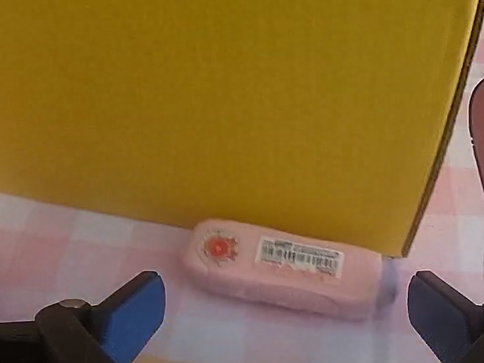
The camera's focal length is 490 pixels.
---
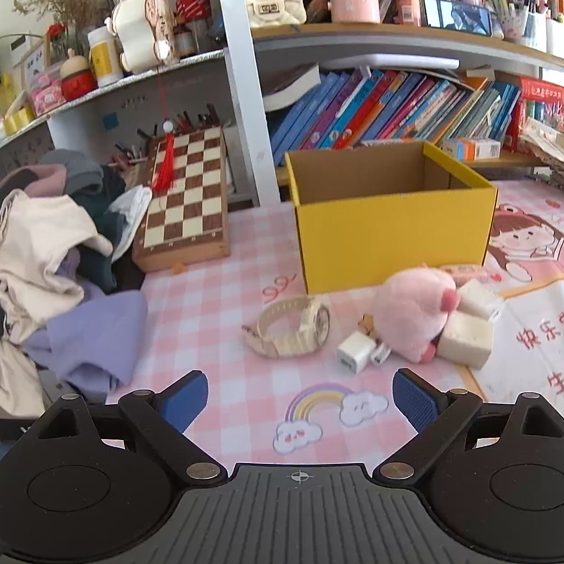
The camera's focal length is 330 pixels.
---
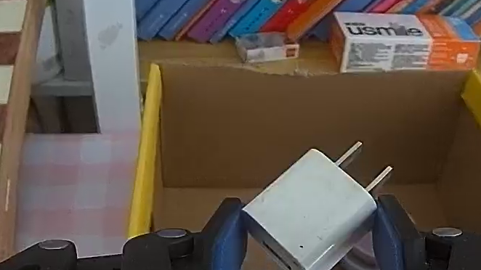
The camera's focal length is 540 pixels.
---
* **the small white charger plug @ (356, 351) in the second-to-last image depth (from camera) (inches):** 12
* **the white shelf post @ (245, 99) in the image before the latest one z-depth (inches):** 19
